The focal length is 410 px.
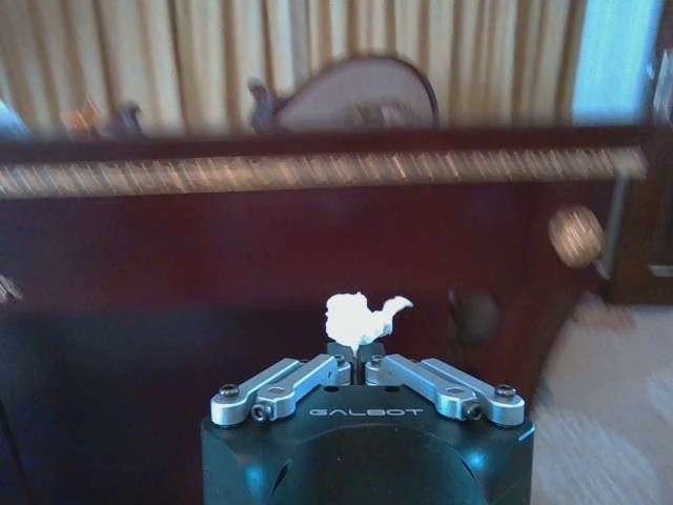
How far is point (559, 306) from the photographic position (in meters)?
0.408

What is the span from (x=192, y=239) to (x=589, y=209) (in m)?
0.340

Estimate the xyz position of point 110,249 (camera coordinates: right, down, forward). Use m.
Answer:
(-0.182, -0.004, 0.337)

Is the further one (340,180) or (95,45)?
(95,45)

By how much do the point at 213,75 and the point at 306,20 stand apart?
0.585 m

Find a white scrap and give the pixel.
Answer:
[362,316]

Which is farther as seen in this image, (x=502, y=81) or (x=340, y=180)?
(x=502, y=81)

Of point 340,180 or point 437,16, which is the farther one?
point 437,16

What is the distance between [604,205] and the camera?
35.4 centimetres

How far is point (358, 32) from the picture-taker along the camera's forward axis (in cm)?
226.0

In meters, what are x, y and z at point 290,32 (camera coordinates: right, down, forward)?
(-0.218, -1.184, 2.171)

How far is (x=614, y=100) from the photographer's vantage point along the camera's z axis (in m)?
1.735

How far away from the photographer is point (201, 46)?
2.222 meters

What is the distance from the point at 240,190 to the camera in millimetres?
324

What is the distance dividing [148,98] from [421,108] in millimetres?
1514

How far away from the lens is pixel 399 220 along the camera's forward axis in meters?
0.344

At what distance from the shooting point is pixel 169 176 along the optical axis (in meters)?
0.317

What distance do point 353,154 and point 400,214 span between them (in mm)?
64
